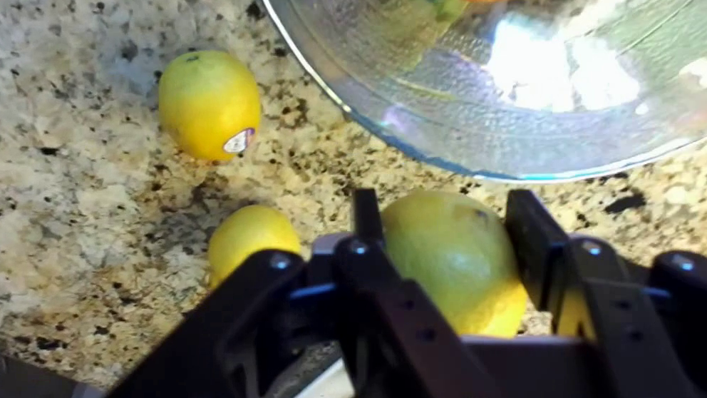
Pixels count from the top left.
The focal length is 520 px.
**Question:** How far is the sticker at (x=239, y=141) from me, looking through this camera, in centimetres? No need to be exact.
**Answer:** Roughly 30cm.

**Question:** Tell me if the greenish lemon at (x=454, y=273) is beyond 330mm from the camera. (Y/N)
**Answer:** N.

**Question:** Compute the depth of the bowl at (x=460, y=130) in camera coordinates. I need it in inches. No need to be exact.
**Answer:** Roughly 11in.

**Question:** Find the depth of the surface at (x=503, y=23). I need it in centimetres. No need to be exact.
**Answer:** Roughly 30cm.

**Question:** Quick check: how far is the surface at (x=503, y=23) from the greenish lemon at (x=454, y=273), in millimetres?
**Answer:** Roughly 208mm.

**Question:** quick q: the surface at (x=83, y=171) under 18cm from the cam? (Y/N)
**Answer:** N.

